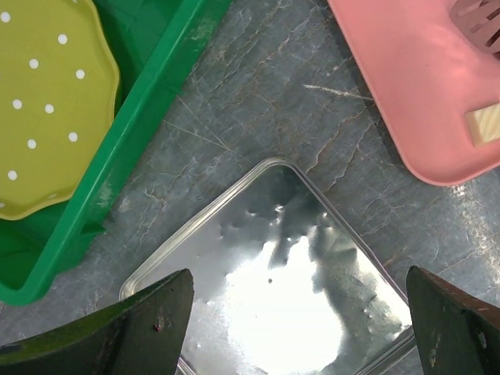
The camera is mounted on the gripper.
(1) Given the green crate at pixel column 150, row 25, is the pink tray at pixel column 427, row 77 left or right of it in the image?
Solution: right
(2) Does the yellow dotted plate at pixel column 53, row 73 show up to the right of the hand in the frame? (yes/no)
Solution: no
